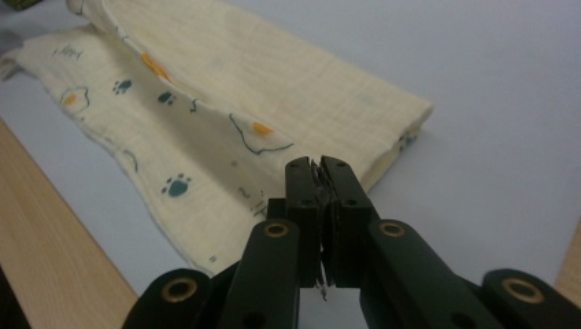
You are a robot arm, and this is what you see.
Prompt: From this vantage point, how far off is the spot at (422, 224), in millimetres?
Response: about 143 mm

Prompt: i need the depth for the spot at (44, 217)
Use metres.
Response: about 0.191 m

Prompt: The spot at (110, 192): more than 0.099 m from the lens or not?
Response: yes

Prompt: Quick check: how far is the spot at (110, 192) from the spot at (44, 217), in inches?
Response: about 2.2 in

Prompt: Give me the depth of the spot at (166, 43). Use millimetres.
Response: about 241 mm

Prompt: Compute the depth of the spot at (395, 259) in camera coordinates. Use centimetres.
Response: about 6.1 cm

